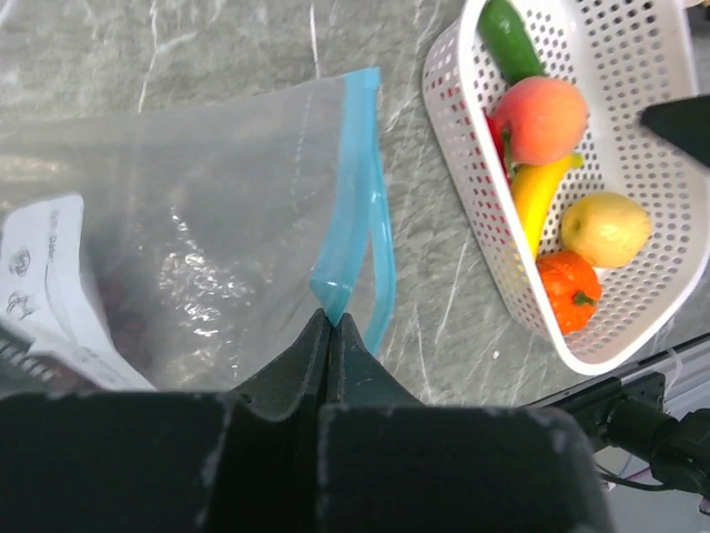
Input: What's the distance to point <307, 157> from the camera position? Answer in mm. Tell me briefly.
Output: 333 millimeters, roughly.
Input: What's the distance to point <569, 280> from the camera position? Answer in mm. Tell me briefly.
Output: 401 millimeters, roughly.
Input: What's the distance to point <52, 102> from the camera position? Answer in mm. Tell me briefly.
Output: 260 millimeters, roughly.
Input: What's the distance to point <379, 394> from the camera position? Answer in mm. Tell me briefly.
Output: 79 millimeters, roughly.
Input: What's the distance to point <681, 20> from the camera position? Answer in mm. Tell me briefly.
Output: 361 millimeters, roughly.
Input: What's the distance to point <272, 97> from the camera position? Answer in mm. Tell me briefly.
Output: 314 millimeters, roughly.
